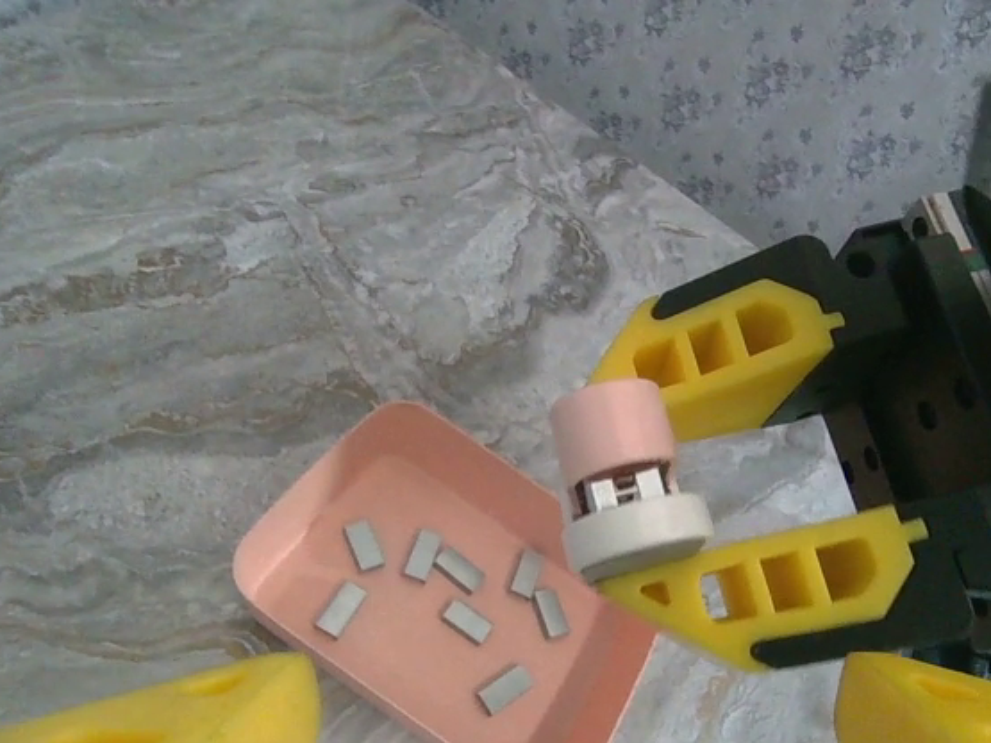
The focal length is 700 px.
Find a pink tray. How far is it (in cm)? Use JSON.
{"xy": [406, 472], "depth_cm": 39.0}
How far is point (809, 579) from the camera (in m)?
0.134
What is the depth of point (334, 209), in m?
0.483
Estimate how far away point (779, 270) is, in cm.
14.8
